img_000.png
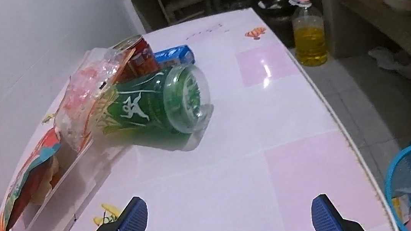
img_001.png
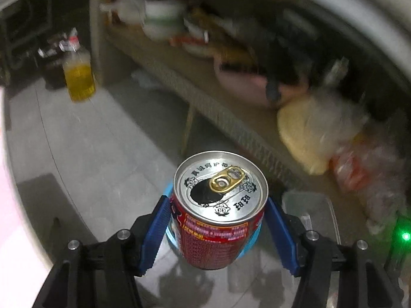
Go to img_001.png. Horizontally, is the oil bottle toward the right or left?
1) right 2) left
2)
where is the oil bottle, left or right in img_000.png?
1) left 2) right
2)
